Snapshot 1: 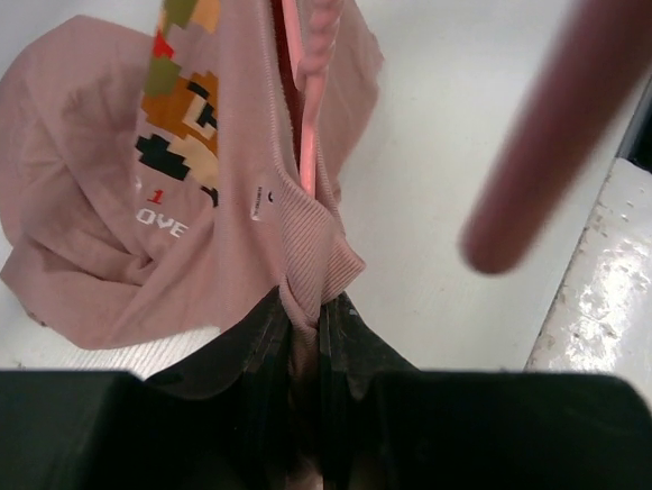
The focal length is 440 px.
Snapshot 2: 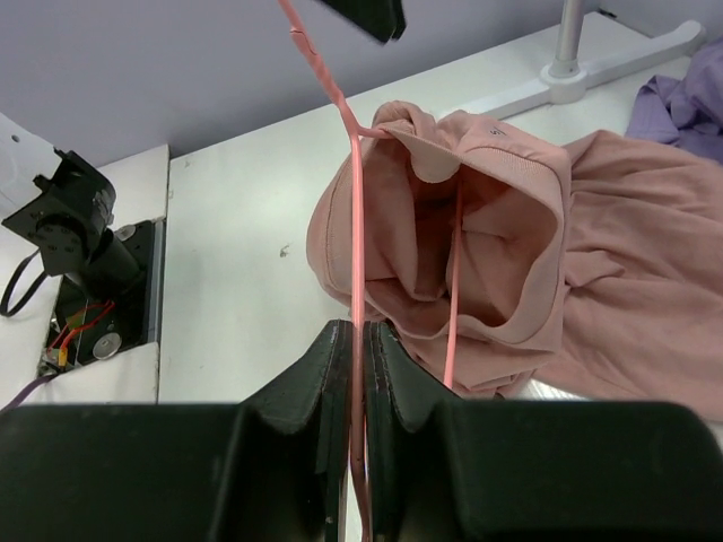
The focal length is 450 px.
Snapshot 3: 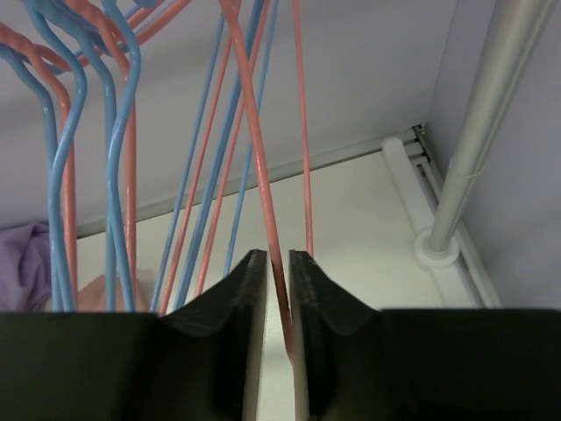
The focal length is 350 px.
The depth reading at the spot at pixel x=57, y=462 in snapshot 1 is 0.029 m.
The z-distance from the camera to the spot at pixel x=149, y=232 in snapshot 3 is 0.599 m.
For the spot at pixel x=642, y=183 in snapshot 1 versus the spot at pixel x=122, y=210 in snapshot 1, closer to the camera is the spot at pixel x=122, y=210 in snapshot 1.
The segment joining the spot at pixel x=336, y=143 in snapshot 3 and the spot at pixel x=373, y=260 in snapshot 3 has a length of 0.203 m.
